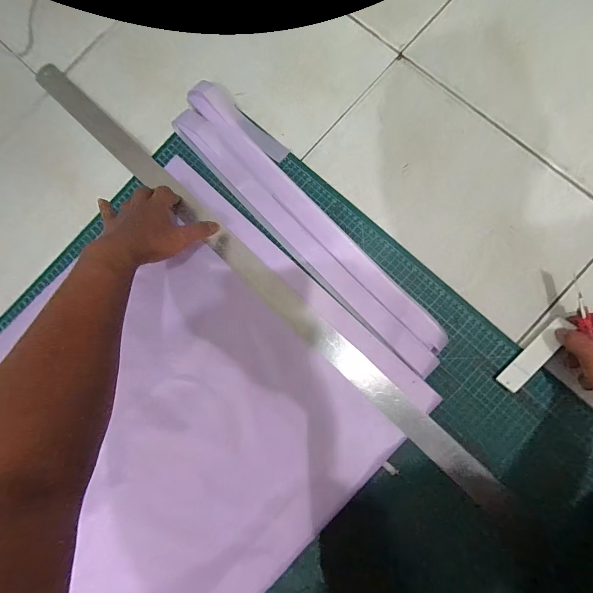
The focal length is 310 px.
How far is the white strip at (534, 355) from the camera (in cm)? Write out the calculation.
Opposite edges: (568, 321), (503, 386)
Actual size ≈ 11.8 cm
Apparent size = √((568 − 503)² + (386 − 321)²) = 92 px
Depth = focal length × actual size ÷ apparent size = 310 × 11.8 ÷ 92 = 39.8 cm
